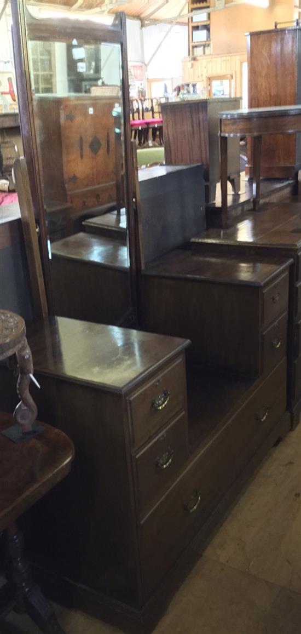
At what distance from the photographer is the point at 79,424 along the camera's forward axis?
58.3 inches

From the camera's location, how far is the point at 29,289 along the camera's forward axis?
1.88 meters

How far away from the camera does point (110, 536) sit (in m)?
1.55

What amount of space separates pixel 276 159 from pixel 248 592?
8.86 feet

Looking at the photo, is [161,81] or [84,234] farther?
[161,81]

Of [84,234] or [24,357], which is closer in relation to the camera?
[24,357]

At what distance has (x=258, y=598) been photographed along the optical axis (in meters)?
1.75

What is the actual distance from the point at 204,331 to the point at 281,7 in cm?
993

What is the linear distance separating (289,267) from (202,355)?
52 cm

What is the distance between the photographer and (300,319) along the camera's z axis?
2549 mm

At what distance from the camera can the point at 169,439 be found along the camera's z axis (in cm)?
161

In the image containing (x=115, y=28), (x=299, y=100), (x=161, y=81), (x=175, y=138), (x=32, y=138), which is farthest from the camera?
(x=161, y=81)

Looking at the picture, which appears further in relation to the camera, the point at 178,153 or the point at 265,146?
the point at 265,146

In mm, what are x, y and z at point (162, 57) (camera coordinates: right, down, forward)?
(276, -5803, 13039)

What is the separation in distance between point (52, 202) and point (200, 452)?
3.04ft

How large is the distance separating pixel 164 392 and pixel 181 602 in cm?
69

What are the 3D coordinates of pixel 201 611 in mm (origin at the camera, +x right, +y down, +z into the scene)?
(149, 866, 1713)

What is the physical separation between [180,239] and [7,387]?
1283 millimetres

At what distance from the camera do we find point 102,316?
229cm

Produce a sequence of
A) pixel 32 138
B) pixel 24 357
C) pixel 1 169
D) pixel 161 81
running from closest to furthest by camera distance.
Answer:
1. pixel 24 357
2. pixel 32 138
3. pixel 1 169
4. pixel 161 81

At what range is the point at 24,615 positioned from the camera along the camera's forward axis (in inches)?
67.2

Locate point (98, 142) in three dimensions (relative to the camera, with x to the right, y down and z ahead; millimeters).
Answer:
(-184, -620, 2072)

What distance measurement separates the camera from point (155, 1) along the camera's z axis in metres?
11.4
